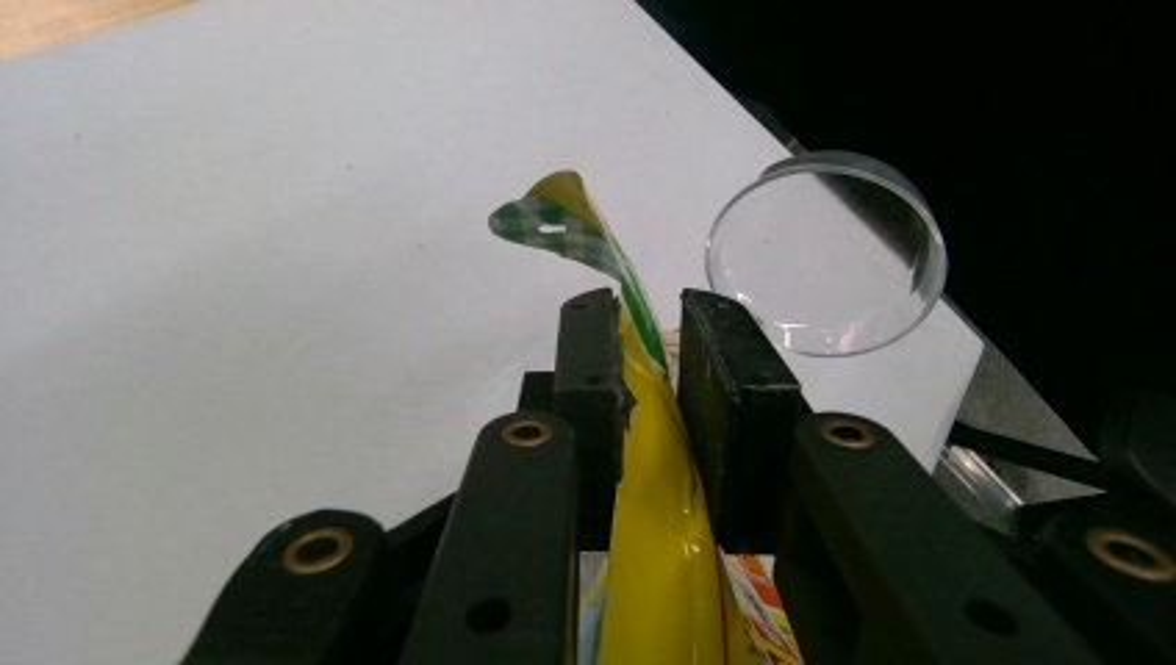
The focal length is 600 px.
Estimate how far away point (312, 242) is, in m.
0.295
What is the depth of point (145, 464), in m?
0.234
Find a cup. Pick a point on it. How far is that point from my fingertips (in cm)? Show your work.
Where the fingertips would meet: at (642, 367), depth: about 11.2 cm
Cup: at (827, 253), depth: about 21.2 cm
Forward = object depth - fingertip depth = 21.2 - 11.2 = 10.0 cm
Right of the fingertips: about 7.5 cm
Down from the fingertips: about -3.4 cm
Total distance = sqrt(forward^2 + right^2 + down^2) = sqrt(10.0^2 + 7.5^2 + (-3.4)^2) = 13.0 cm
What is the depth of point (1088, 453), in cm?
130.8
